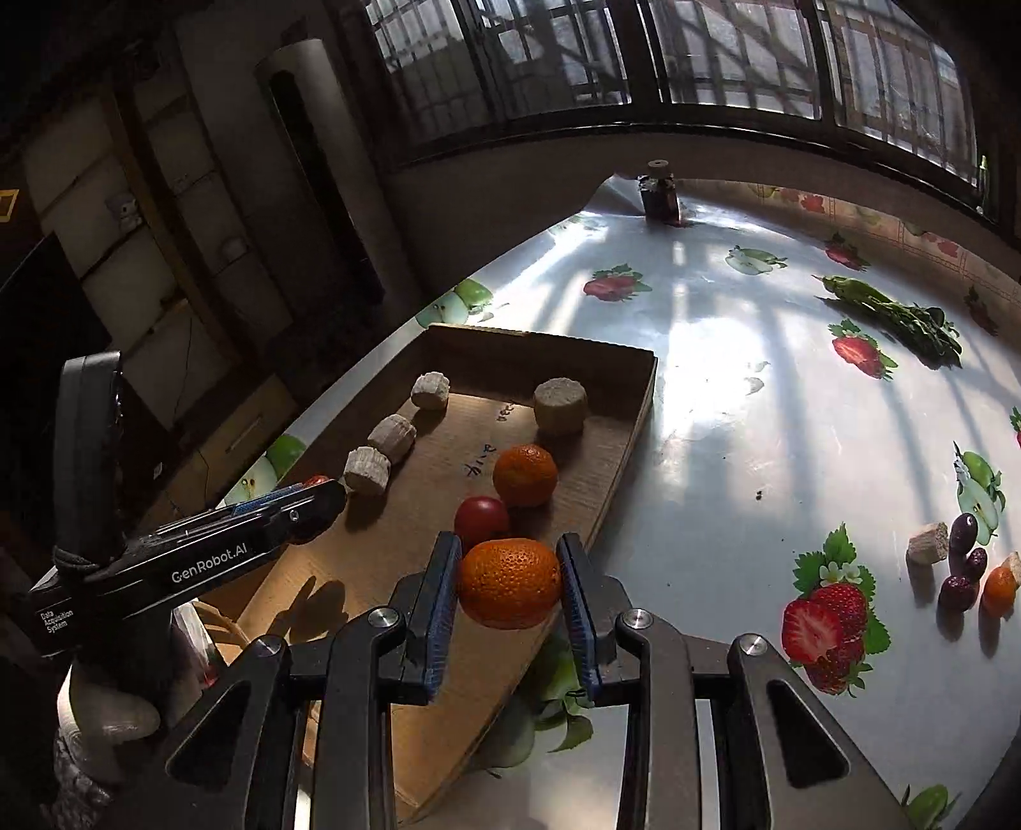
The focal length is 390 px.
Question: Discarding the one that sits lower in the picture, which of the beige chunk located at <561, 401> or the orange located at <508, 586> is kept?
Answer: the beige chunk

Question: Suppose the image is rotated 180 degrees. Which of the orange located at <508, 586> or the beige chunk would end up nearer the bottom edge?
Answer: the beige chunk

